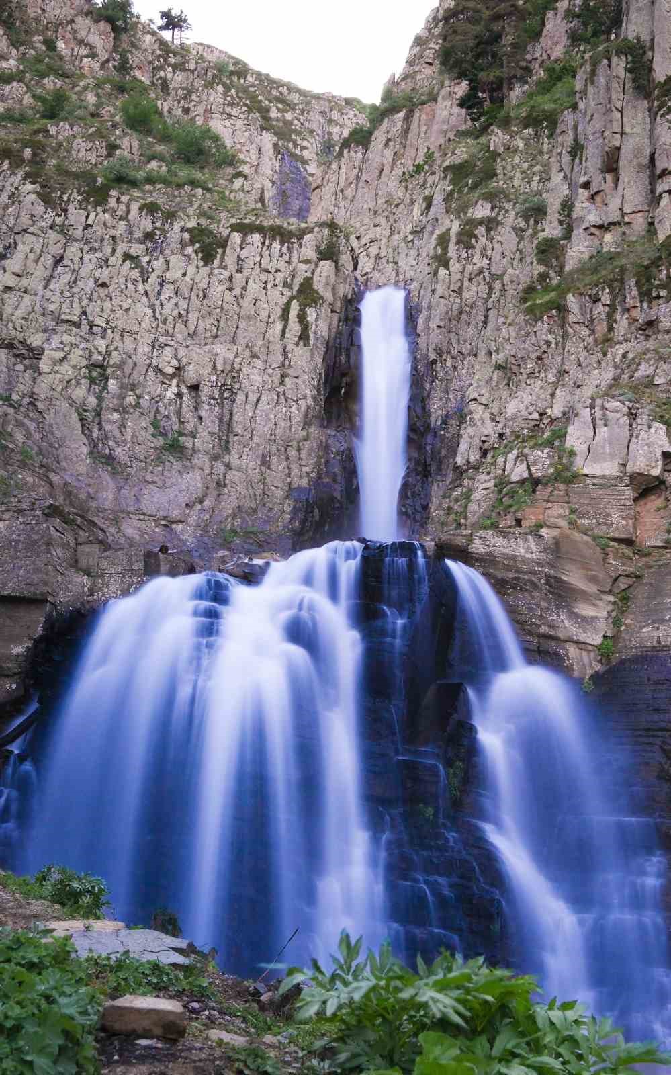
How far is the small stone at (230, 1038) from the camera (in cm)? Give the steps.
Edges: (207, 1033), (247, 1042)
True size: about 24.9 cm
Size in pixels = sqrt((247 - 207)^2 + (1042 - 1033)^2) = 41 px
Focal length: about 810 px
Depth = focal length * true size / size in pixels = 810 * 24.9 / 41 = 491.9 cm
